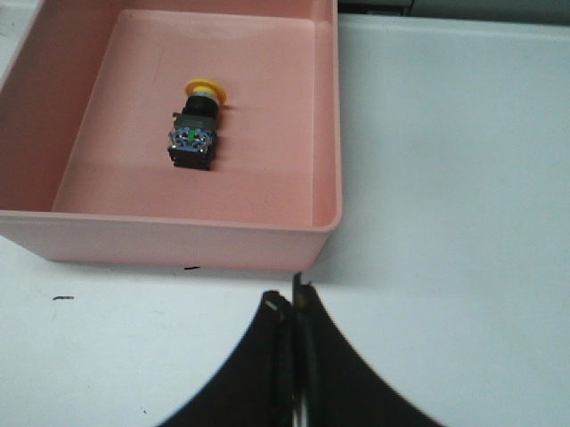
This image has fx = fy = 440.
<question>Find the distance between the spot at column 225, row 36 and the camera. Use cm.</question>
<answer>47.6 centimetres.</answer>
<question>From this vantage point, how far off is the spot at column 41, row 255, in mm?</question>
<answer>336 millimetres.</answer>
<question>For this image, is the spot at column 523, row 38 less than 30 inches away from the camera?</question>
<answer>Yes.</answer>
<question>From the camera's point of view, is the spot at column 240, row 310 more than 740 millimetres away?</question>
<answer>No.</answer>
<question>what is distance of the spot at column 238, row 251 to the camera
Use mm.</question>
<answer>302 millimetres.</answer>
